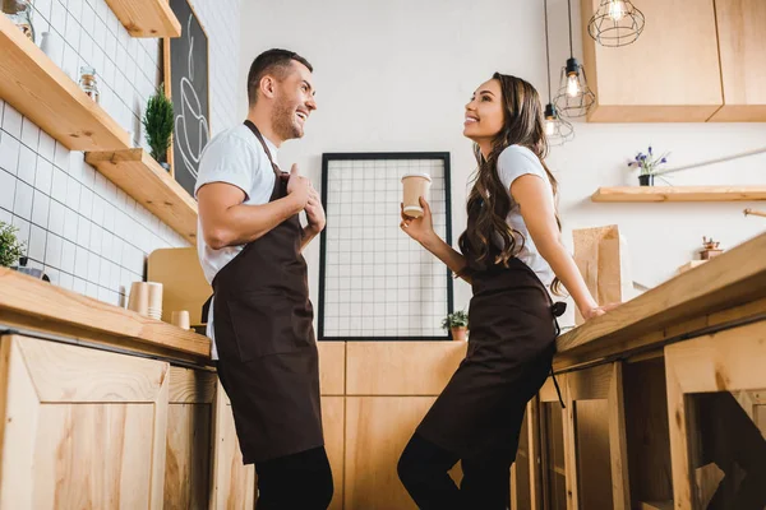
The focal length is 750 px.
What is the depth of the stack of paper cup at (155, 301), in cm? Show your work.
Endpoints: (155, 282), (155, 319)
Real span: about 12.7 cm
Apparent span = 319 - 282 = 37 px
Distance = focal length * real span / apparent span = 750 * 12.7 / 37 = 257.4 cm
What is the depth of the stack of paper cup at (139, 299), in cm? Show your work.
Endpoints: (142, 281), (141, 315)
Real span: about 11.3 cm
Apparent span = sqrt((142 - 141)^2 + (315 - 281)^2) = 34 px
Distance = focal length * real span / apparent span = 750 * 11.3 / 34 = 249.3 cm
